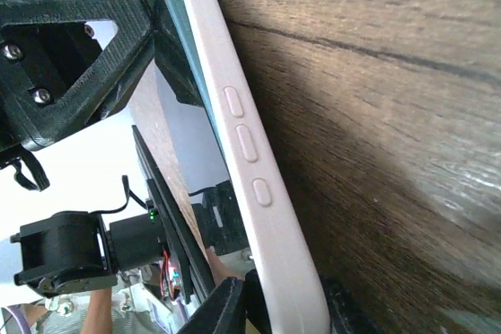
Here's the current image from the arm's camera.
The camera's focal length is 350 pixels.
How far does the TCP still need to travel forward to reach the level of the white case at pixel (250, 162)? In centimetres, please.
~0.6 centimetres
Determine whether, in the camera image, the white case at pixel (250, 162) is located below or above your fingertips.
above
